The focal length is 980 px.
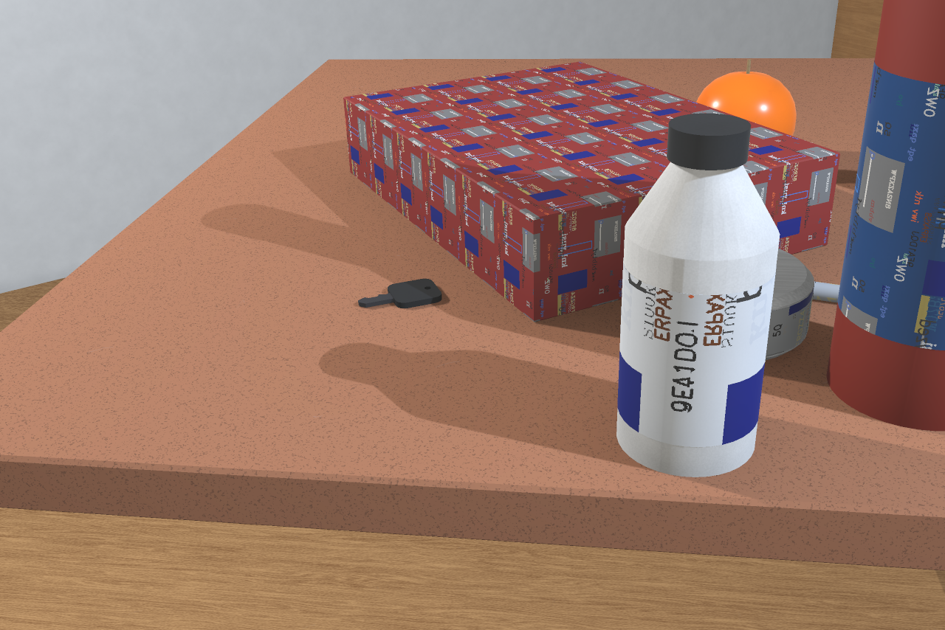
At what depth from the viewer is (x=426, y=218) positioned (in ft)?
2.09

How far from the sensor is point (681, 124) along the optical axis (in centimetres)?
36.6

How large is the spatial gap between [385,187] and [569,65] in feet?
0.69

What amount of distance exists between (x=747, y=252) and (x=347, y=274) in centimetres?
29.4

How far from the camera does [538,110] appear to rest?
0.69 m

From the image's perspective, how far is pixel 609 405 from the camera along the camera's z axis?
453 millimetres

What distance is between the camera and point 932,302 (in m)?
0.40

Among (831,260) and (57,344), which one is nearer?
(57,344)

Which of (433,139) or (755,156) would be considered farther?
(433,139)

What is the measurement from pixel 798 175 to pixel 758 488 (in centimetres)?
24.7

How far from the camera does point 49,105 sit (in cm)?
272.3

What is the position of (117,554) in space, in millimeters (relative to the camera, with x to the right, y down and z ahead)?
(-654, 441, 1799)

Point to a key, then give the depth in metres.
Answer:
[406, 294], 0.557 metres

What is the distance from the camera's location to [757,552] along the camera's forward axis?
397 millimetres

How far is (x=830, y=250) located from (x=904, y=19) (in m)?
0.25

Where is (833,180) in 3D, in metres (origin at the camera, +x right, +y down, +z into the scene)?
(0.218, -0.081, 0.588)

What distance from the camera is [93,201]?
288.7 centimetres
